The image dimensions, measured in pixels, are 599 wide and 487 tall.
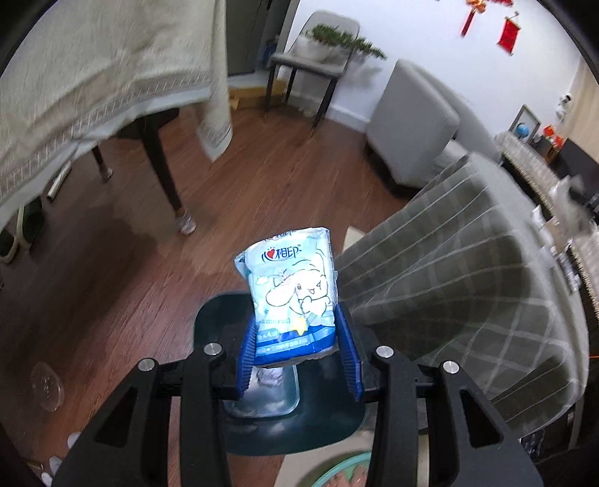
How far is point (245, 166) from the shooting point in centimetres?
92.7

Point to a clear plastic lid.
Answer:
(46, 382)

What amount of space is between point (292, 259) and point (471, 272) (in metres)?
0.209

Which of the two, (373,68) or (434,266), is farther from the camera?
(373,68)

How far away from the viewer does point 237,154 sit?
0.972 metres

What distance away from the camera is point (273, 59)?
0.937 metres

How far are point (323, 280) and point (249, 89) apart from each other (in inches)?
70.31

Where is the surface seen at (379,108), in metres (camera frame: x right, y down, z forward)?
(0.449, -0.767, 1.041)

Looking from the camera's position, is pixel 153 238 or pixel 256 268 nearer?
pixel 256 268

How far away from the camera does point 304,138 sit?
4.009 ft

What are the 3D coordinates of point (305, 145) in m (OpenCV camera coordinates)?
(0.043, -0.559, 1.172)

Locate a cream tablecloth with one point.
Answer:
(93, 86)

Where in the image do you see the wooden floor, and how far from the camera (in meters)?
[123,285], 0.507 meters

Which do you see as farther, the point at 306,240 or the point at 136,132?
the point at 136,132

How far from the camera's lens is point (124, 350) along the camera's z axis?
412mm

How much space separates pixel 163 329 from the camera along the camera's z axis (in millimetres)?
481

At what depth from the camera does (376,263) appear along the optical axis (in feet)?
1.261

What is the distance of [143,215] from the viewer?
656 mm

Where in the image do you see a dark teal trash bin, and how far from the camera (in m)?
[213,318], 0.324 m

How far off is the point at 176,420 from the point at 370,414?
1.363 feet

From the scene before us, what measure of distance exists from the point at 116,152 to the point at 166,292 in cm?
85.7
